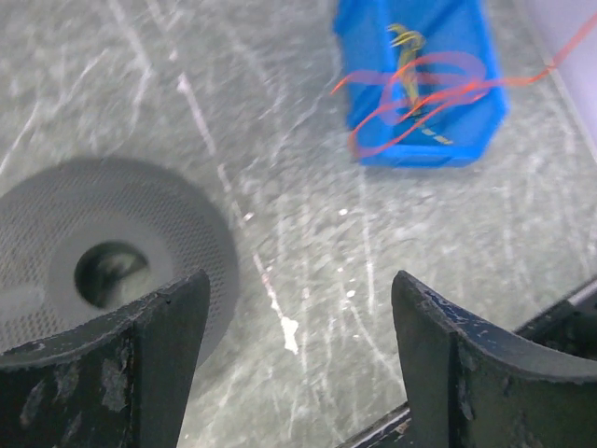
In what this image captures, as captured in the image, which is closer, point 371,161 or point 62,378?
point 62,378

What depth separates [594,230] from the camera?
0.602m

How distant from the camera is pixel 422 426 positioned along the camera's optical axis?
4.10 inches

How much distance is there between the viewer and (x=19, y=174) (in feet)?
1.247

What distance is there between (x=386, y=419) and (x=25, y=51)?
0.529 meters

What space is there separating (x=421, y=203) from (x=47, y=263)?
0.406m

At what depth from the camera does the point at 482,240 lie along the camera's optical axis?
1.732ft

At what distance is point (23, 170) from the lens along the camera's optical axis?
0.382 meters

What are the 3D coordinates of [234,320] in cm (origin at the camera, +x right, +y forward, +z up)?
(-6.4, 40.7, -9.7)

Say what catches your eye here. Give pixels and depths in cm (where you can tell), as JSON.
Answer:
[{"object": "orange-red cable", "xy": [473, 87]}, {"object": "spool", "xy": [94, 247], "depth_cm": 32.5}, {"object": "bin", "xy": [474, 51], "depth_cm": 47.7}]

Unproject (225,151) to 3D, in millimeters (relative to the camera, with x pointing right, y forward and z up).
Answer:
(-80, 447, 79)

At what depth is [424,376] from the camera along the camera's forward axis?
101 millimetres

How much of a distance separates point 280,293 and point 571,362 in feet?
1.227

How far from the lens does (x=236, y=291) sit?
0.349 meters

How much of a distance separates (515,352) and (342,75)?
501 millimetres

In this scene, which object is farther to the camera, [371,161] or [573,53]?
[573,53]

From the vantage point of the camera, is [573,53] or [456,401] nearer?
[456,401]

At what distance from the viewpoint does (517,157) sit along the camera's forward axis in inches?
23.11
